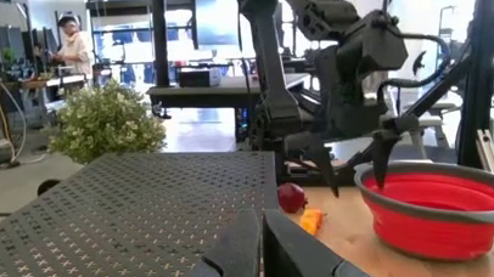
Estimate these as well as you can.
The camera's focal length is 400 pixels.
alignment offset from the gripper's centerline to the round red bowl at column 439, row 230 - 9.5 inches right, then 7.0 inches down
